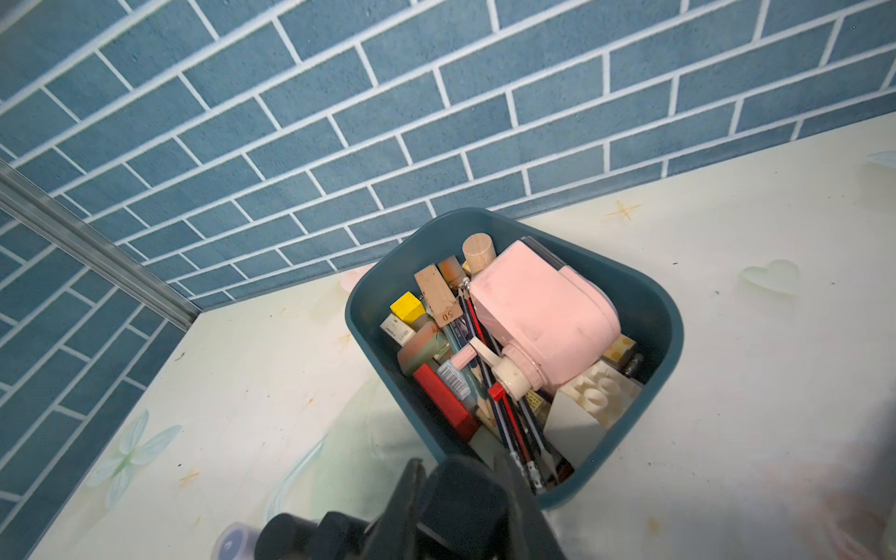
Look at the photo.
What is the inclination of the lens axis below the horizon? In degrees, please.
40
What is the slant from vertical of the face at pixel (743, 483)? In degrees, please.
90
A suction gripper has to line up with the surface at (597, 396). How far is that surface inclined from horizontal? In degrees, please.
22
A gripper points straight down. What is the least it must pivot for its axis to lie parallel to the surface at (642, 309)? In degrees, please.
9
